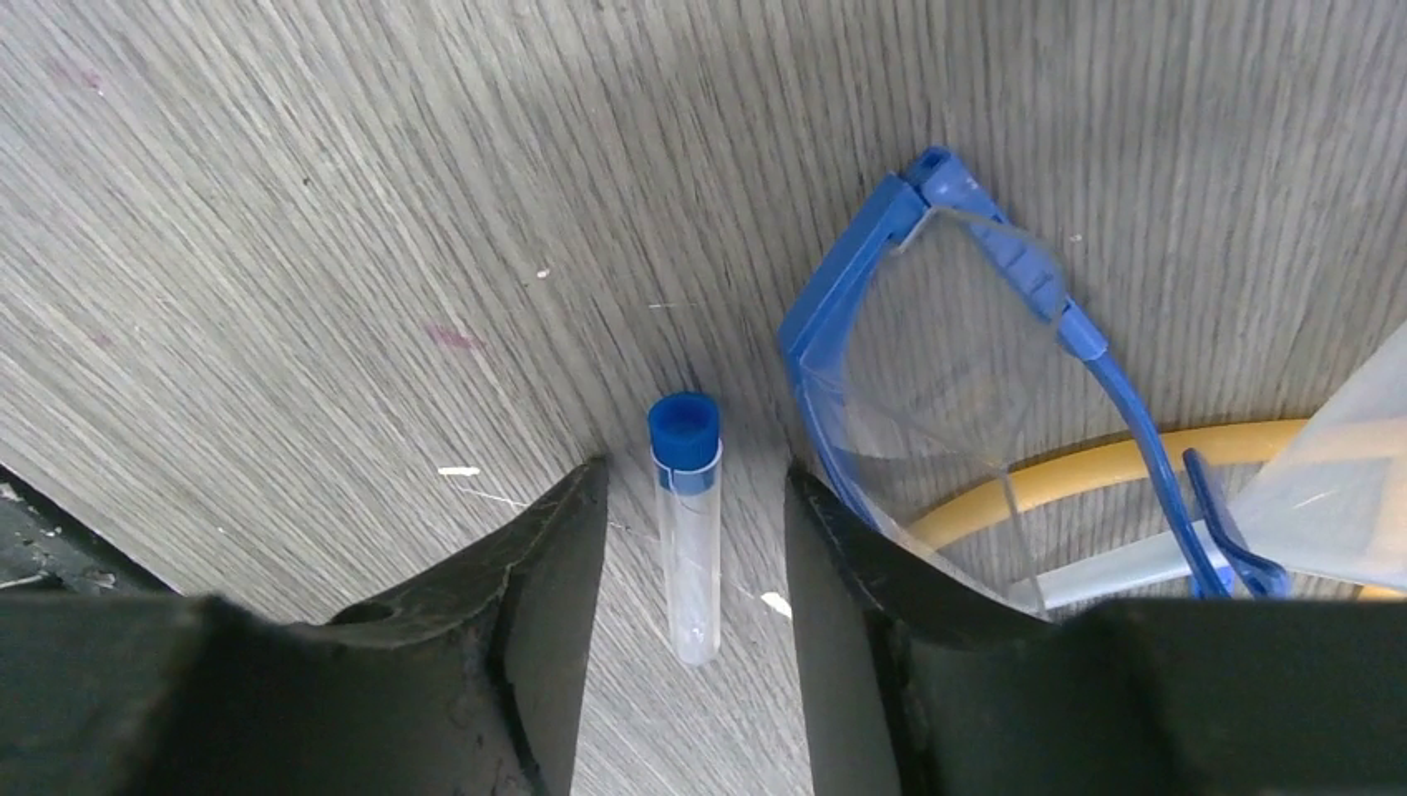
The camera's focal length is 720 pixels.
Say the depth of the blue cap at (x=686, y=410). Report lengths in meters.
0.131
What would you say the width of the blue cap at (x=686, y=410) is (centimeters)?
1.2
